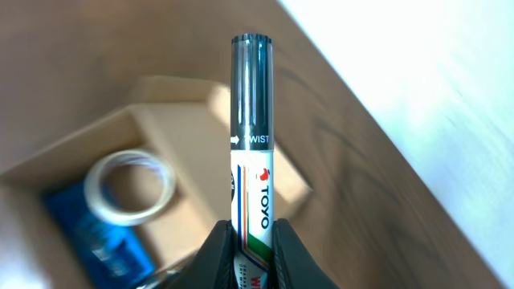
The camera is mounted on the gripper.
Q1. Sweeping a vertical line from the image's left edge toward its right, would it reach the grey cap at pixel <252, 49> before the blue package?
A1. no

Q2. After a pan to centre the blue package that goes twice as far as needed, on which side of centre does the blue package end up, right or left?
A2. right

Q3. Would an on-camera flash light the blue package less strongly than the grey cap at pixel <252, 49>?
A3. yes

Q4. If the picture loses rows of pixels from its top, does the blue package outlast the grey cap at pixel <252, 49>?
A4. yes

